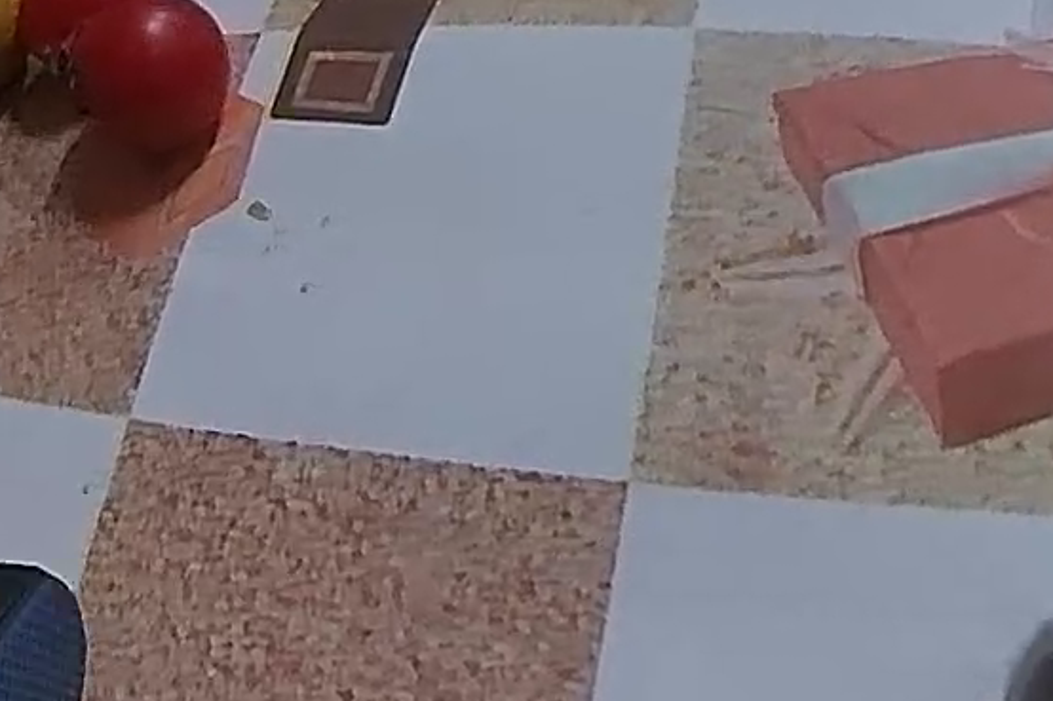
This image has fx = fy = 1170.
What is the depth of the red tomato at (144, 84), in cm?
16.1
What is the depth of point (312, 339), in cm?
14.4
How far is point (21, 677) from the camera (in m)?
0.10
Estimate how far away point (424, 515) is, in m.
0.13
